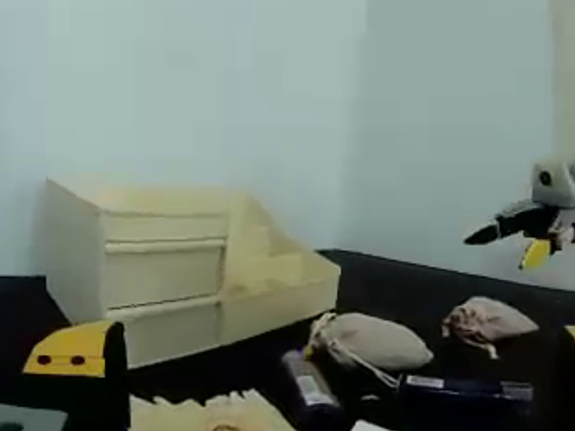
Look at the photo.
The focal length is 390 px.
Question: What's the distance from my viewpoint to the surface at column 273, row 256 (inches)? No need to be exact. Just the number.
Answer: 23

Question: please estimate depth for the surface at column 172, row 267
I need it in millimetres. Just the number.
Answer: 342

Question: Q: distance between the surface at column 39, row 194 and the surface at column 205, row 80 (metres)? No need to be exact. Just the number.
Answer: 0.35

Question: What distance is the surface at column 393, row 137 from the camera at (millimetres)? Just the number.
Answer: 935

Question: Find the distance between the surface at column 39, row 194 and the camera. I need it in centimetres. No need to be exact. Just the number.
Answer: 47

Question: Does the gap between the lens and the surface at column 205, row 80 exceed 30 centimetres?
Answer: Yes.

